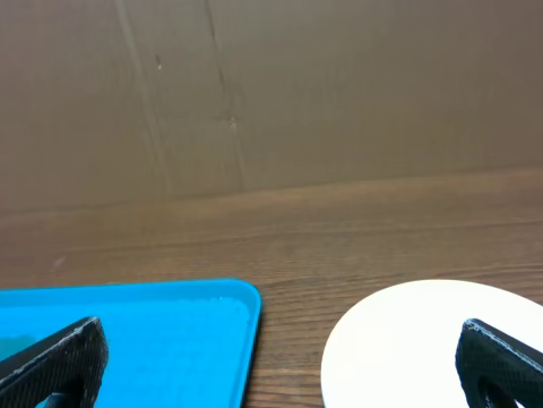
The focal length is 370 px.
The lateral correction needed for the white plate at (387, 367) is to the right.
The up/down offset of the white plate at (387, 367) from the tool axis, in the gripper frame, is 15.9 centimeters down.
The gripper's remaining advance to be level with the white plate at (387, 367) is 13.0 centimeters.
